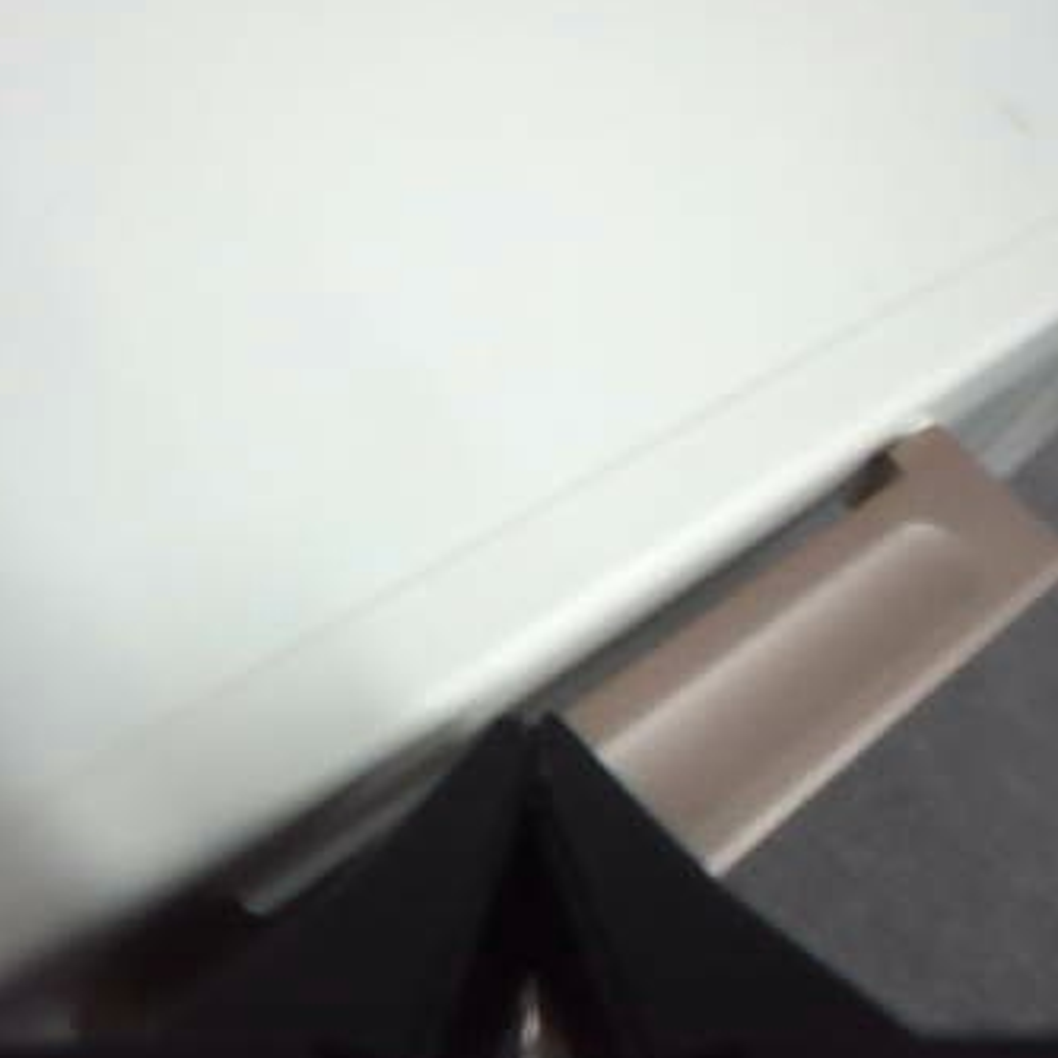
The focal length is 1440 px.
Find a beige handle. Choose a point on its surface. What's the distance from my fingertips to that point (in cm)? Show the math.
Where the fingertips would meet: pixel (537, 818), depth ≈ 12.3 cm
Beige handle: pixel (834, 637), depth ≈ 16.7 cm
Forward = object depth - fingertip depth = 16.7 - 12.3 = 4.4 cm
Right of the fingertips ≈ 3.5 cm
Down from the fingertips ≈ -1.1 cm
Distance = sqrt(forward^2 + right^2 + down^2) = sqrt(4.4^2 + 3.5^2 + (-1.1)^2) = 5.7 cm
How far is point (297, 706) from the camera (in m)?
0.13
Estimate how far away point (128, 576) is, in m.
0.13
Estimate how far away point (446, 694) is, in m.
0.14
